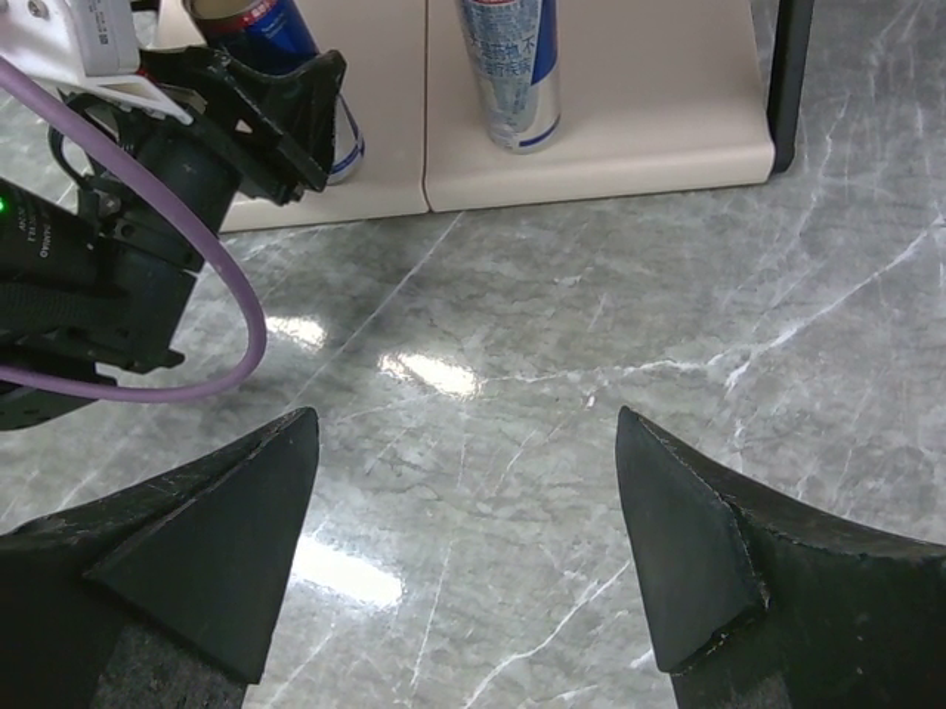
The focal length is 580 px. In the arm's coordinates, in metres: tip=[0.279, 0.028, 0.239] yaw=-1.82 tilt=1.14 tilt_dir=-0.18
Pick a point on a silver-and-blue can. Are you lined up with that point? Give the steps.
Silver-and-blue can: at (510, 33)
Spot straight below the gripper: (538, 473)
Gap right in the picture ~ 0.002 m
Gap up in the picture ~ 0.212 m
Picture right, in the arm's axes = (cos(yaw), sin(yaw)) = (cos(-1.82), sin(-1.82)) = (-0.247, -0.969)
Picture up, in the arm's axes = (-sin(yaw), cos(yaw)) = (0.969, -0.247)
Move = gap right * picture right + gap up * picture up = 0.002 * (-0.247, -0.969) + 0.212 * (0.969, -0.247) = (0.205, -0.054) m
Target = tip + move = (0.279, 0.028) + (0.205, -0.054) = (0.484, -0.026) m
Length of the move = sqrt(0.205**2 + (-0.054)**2) = 0.212 m
Lined up (within 0.02 m)? 0.212 >= 0.02, so no
